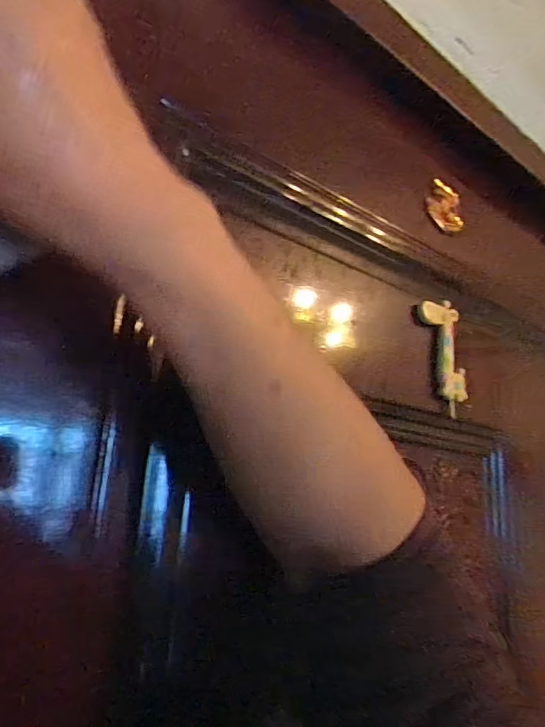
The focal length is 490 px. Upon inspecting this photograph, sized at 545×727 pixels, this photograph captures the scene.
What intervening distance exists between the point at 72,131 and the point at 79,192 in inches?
0.74

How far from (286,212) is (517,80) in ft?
0.852

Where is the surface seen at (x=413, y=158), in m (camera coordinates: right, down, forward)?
(0.129, -0.188, 0.452)

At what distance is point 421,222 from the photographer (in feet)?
1.438

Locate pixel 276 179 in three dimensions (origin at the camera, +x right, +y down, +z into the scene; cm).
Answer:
(0.4, -18.1, 48.7)

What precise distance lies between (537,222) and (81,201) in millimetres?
475

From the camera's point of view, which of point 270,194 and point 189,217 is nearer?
point 189,217

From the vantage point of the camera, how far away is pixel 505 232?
20.93 inches

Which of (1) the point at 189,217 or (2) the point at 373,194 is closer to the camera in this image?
(1) the point at 189,217

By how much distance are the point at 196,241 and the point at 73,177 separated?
4.6 cm

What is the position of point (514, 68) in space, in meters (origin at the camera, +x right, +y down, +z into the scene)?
(0.238, -0.291, 0.487)

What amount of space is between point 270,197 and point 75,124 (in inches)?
13.87

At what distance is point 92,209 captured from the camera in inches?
6.61

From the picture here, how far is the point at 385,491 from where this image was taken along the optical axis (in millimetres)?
227

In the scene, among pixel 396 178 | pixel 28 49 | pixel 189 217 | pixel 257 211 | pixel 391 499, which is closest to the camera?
pixel 28 49

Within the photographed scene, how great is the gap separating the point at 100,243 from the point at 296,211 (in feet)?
1.091

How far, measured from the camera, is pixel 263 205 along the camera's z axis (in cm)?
50.5

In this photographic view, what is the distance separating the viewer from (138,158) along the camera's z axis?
6.96 inches

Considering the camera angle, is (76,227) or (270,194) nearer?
(76,227)

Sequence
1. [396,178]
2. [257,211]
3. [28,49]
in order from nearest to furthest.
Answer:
[28,49] → [396,178] → [257,211]

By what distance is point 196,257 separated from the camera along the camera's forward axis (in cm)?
18.3

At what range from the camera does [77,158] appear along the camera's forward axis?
0.163m

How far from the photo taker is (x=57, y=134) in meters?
0.159
